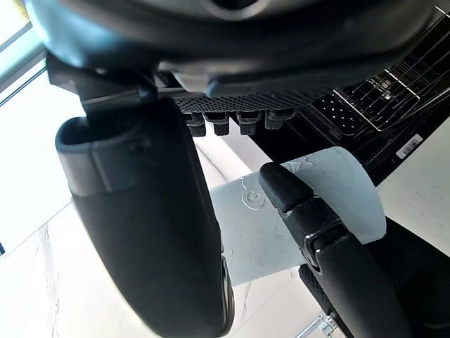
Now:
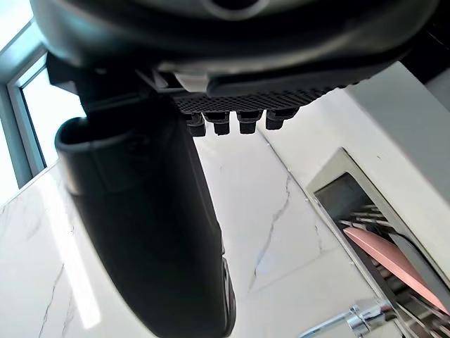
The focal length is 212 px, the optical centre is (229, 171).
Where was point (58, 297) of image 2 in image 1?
out of view
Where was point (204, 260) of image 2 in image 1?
on the gripper
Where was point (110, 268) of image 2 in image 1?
on the gripper
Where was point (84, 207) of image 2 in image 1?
on the gripper
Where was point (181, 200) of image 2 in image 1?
on the gripper
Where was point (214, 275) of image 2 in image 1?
on the gripper
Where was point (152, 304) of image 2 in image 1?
on the gripper
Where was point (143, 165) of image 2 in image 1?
on the gripper
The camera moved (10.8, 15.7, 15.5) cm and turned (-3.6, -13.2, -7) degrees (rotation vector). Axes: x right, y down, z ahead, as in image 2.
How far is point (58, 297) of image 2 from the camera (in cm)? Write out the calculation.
Same point in image 1: out of view, so can't triangulate
Estimated depth ≈ 74.7 cm
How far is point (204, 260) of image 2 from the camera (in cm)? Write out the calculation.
Same point in image 1: it moves with the camera, so can't triangulate
Estimated depth ≈ 6.2 cm
